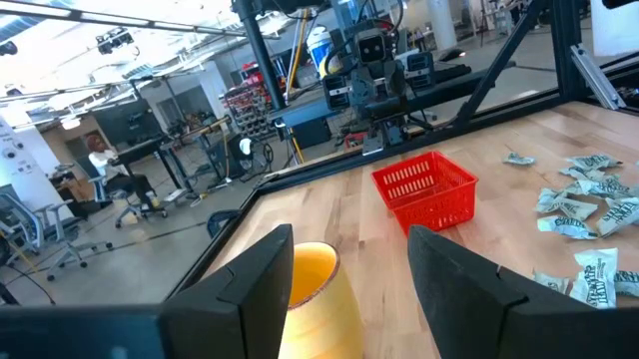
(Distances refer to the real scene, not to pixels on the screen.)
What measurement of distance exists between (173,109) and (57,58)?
1296 millimetres

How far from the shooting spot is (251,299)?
0.206 ft

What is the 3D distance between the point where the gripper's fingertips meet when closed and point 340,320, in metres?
0.158

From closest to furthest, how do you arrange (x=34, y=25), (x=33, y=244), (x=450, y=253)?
(x=450, y=253) → (x=33, y=244) → (x=34, y=25)

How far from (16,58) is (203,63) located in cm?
190.7

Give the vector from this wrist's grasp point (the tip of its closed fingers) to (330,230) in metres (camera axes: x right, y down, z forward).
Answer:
(0.001, 0.043, 0.309)

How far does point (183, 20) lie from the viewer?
3.512m

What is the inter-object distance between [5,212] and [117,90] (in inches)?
63.74

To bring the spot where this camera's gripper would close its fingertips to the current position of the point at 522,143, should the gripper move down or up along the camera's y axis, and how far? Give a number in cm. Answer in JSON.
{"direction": "up", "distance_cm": 7.3}

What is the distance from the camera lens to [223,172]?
10.811ft

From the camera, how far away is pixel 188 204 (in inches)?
124.00

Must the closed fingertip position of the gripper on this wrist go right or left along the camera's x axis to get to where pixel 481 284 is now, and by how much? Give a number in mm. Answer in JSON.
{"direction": "right", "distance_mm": 23}

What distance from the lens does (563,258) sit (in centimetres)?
25.6

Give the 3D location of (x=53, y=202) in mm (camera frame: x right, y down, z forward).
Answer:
(-2858, 211, 3397)

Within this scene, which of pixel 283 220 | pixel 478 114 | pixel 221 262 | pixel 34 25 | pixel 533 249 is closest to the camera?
pixel 533 249

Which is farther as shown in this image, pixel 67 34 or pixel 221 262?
pixel 67 34

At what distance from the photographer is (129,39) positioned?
136.40 inches

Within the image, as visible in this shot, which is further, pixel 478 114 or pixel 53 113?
pixel 53 113

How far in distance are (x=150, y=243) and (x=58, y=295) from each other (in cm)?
72.1

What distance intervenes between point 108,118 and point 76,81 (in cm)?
60.1

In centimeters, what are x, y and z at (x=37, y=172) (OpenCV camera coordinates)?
(-296.4, -11.6, 332.6)

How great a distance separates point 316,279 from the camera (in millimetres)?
291

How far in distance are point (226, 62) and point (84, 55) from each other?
61.14 inches

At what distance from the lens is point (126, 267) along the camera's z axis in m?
2.446

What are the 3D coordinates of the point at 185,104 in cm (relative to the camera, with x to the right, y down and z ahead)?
(-154.2, -88.8, 362.1)

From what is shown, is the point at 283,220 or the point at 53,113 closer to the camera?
the point at 283,220

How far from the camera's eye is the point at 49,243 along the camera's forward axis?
3295 millimetres
